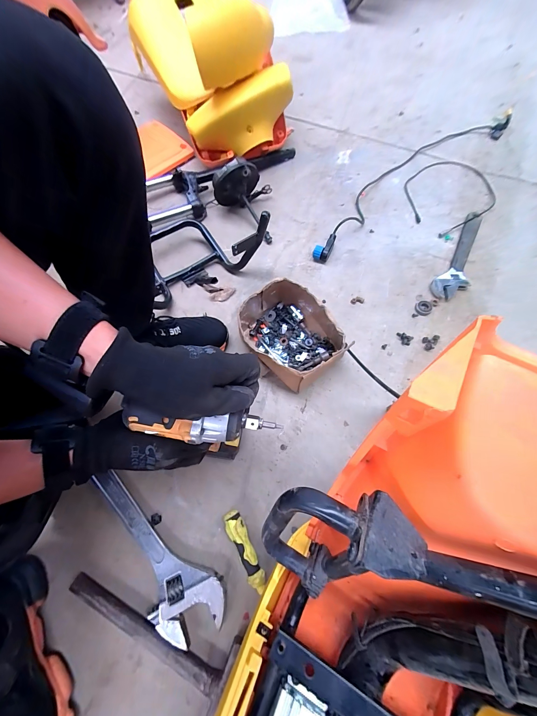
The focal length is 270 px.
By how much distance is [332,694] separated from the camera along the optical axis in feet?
0.931

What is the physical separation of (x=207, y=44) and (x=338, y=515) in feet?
3.882

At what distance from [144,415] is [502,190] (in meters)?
1.045

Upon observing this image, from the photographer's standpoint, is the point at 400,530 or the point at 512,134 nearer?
the point at 400,530

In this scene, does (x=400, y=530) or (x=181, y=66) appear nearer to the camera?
(x=400, y=530)

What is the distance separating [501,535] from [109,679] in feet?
1.835

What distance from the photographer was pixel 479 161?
803 millimetres

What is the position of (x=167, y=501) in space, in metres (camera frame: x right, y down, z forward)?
(-0.178, 0.254, 0.476)

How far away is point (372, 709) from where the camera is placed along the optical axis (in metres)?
0.280

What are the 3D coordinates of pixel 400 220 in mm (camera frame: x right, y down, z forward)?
(345, -358, 704)

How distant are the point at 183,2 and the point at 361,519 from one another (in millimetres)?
1294

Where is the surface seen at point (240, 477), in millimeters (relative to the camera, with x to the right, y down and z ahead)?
(-51, 216, 488)

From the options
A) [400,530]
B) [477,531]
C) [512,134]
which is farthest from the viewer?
[512,134]

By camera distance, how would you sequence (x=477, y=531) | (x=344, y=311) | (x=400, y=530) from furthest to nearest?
(x=344, y=311), (x=400, y=530), (x=477, y=531)

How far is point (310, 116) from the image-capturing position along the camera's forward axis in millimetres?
909

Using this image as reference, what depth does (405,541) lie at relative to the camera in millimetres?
181

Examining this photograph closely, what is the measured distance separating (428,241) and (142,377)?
2.458 feet

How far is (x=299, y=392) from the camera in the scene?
548 millimetres

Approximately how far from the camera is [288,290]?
1.820 ft

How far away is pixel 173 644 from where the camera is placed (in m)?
0.387

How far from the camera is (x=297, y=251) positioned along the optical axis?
69.2cm

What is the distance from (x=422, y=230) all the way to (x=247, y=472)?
72.1cm

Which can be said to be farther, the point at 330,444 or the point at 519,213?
the point at 519,213
